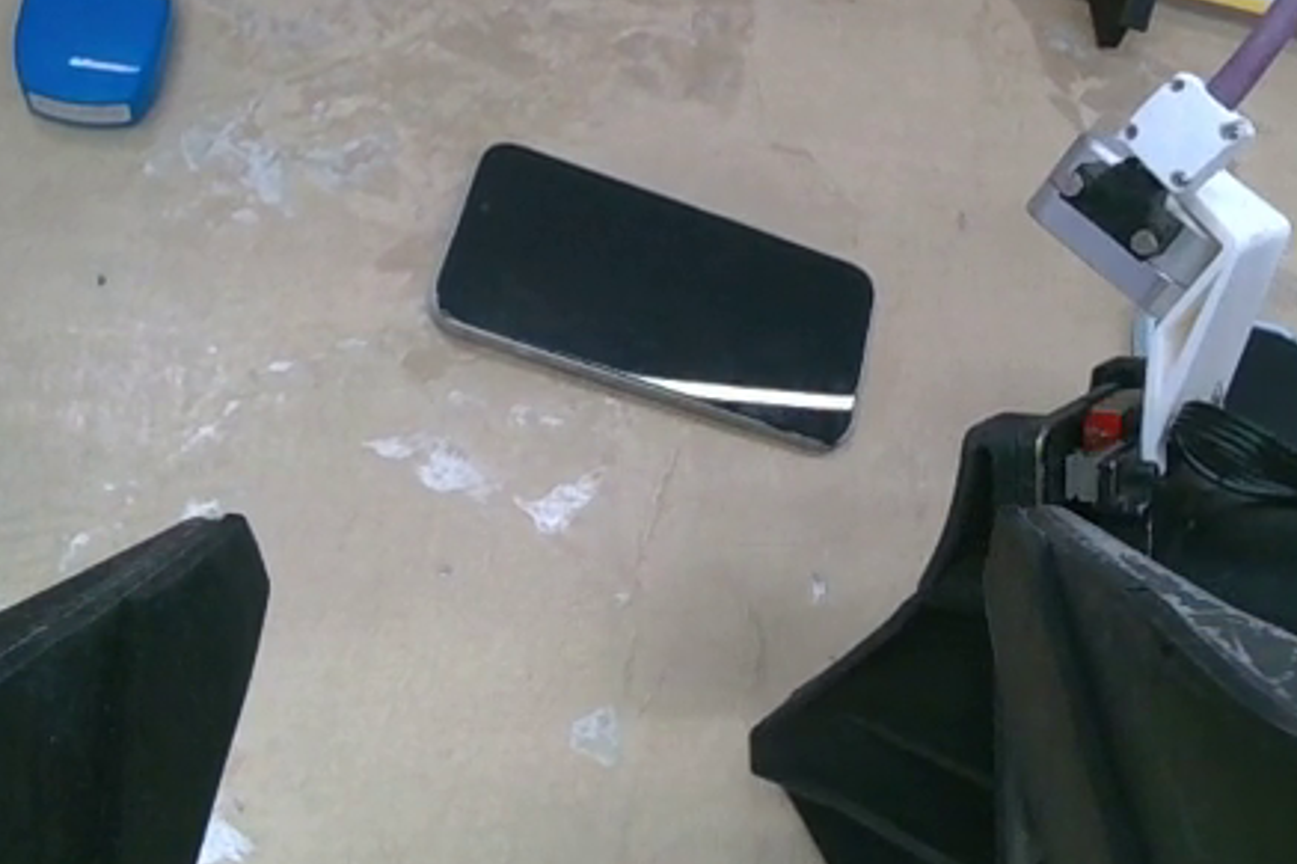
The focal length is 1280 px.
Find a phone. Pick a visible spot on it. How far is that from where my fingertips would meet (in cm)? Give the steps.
Where the fingertips would meet: at (628, 537), depth ≈ 14.8 cm
Phone: at (601, 277), depth ≈ 42.3 cm
Forward = object depth - fingertip depth = 42.3 - 14.8 = 27.5 cm
Right of the fingertips ≈ -2.4 cm
Down from the fingertips ≈ -3.9 cm
Total distance = √(forward² + right² + down²) = √(27.5² + (-2.4)² + (-3.9)²) = 27.9 cm
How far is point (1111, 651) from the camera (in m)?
0.111
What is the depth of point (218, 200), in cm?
40.7
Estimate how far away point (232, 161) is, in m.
0.414
